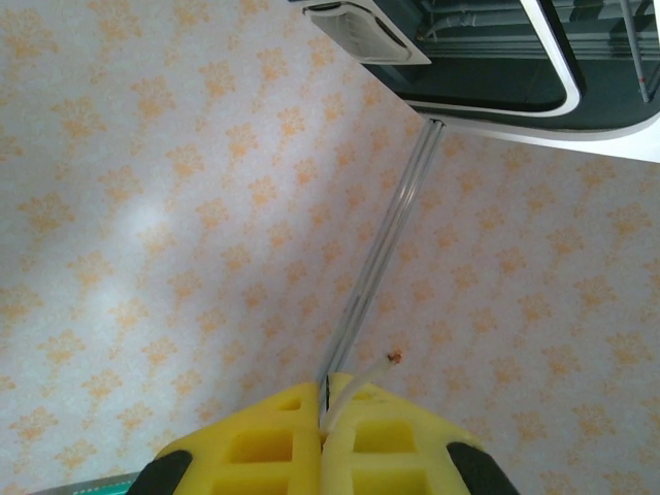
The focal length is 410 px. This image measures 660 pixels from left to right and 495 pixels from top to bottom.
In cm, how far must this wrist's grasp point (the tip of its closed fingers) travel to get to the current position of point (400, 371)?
81.0

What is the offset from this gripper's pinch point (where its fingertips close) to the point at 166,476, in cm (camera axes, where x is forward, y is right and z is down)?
(-3.8, -2.3, -0.3)

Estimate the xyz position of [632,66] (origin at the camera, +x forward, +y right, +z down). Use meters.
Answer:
(2.685, 2.054, -1.215)

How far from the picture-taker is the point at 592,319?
25.34 inches

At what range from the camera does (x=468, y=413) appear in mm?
747

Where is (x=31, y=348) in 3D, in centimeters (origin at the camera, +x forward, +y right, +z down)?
(53.9, -39.4, 13.4)

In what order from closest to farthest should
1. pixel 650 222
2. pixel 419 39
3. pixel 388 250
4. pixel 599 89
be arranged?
1. pixel 650 222
2. pixel 388 250
3. pixel 599 89
4. pixel 419 39

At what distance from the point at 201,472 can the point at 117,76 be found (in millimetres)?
556

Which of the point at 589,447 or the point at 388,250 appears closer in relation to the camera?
the point at 589,447

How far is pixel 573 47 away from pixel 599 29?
298 mm

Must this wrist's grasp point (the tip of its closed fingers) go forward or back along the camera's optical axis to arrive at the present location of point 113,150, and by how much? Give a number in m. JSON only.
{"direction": "forward", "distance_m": 0.427}

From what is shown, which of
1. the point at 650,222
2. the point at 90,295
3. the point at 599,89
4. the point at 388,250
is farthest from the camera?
the point at 599,89

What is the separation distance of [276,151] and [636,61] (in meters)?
2.746

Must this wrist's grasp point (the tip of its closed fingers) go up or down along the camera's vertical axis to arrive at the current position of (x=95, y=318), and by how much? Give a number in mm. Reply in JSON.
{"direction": "down", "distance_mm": 66}

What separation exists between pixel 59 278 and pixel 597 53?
3357 mm

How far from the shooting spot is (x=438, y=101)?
143.83 inches

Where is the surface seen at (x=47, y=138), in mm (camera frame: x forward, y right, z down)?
(472, -326, -129)

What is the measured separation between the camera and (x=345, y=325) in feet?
3.066

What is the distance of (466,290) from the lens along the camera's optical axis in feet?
2.605

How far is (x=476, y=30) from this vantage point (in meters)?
2.970

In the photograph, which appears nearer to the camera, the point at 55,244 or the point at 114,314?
the point at 55,244

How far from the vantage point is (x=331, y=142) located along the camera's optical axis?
0.748 metres

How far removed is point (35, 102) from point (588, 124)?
3.508 meters

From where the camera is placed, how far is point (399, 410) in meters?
0.073

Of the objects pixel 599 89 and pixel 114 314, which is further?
pixel 599 89

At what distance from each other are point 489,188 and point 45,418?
84.5cm

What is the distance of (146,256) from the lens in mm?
598
